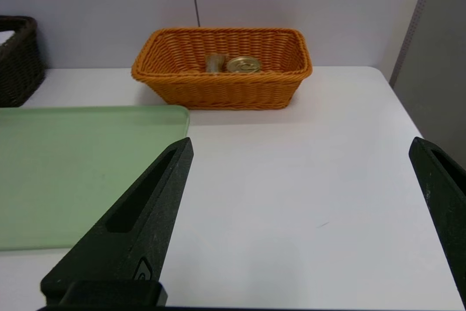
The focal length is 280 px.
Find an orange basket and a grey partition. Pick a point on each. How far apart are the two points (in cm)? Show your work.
Orange basket: at (221, 87), depth ≈ 45.9 cm
Grey partition: at (465, 65), depth ≈ 76.5 cm
Difference across the image ≈ 62.2 cm
Depth difference = 76.5 - 45.9 = 30.6 cm
Total distance = √(difference across the image² + depth difference²) = √(62.2² + 30.6²) = 69.3 cm
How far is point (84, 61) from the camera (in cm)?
60.6
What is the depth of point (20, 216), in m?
0.35
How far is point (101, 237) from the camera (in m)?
0.07
